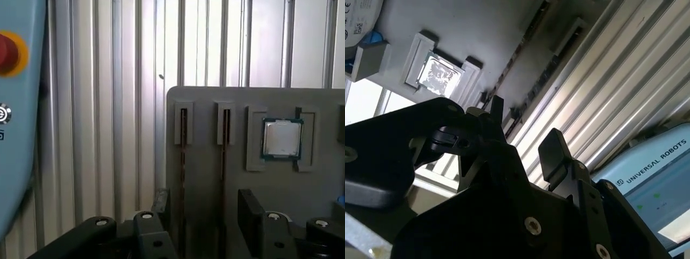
**Is the ribbed aluminium table at pixel (106, 63) less than 0.4 m away from where the picture was taken?**
Yes.

**Along the viewing direction, how far away is the teach pendant at pixel (7, 128)? Give it in metres.**
0.223 m.

**Camera-to-grey parts holder at pixel (204, 106) range? Give it in metres.**
0.235 m.

